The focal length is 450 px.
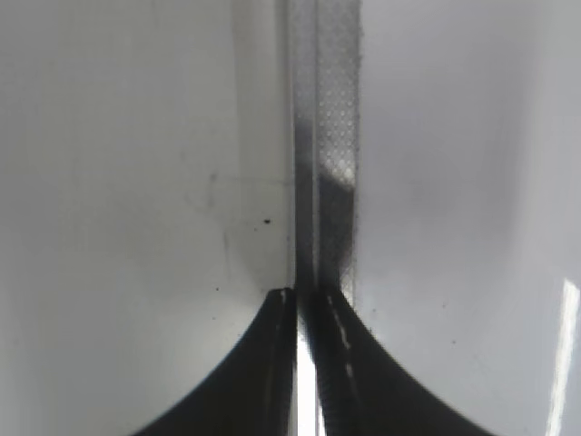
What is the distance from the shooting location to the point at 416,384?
75 mm

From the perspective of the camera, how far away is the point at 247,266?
117 millimetres

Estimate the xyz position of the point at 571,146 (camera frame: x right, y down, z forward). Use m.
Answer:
(0.072, -0.014, 0.115)

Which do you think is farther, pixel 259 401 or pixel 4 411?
pixel 4 411

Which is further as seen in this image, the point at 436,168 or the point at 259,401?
the point at 436,168

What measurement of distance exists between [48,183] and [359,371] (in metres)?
0.083

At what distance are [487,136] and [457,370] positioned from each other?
0.219 feet

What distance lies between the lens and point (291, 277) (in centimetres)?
11.8

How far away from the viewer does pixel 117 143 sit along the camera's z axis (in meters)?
0.107

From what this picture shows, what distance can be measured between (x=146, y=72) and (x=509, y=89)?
0.087 meters

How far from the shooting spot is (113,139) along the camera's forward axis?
10.6 centimetres

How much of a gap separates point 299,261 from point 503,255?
0.055 meters

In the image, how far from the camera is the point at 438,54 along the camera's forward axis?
0.107 meters

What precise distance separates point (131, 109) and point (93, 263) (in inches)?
1.58

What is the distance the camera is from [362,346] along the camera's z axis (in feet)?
0.284

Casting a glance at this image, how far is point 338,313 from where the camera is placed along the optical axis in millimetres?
100

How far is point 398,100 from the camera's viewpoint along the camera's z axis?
0.109m

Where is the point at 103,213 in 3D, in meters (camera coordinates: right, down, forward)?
(-0.046, 0.003, 0.111)

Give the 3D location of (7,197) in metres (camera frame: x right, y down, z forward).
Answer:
(-0.068, -0.001, 0.108)
